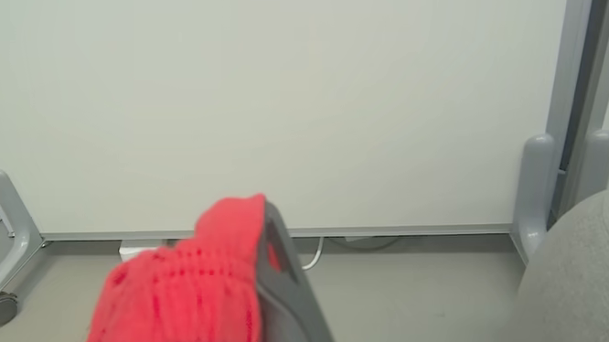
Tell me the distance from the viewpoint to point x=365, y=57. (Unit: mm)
About 650 millimeters from the camera.
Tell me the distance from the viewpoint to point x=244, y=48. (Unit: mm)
About 655 millimeters from the camera.
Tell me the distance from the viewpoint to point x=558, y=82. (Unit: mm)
About 652 millimeters from the camera.
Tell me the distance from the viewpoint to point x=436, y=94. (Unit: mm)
About 671 millimeters from the camera.
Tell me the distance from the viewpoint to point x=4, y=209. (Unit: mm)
About 842 millimeters from the camera.
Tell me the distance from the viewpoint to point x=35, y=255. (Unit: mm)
About 956 millimeters from the camera.
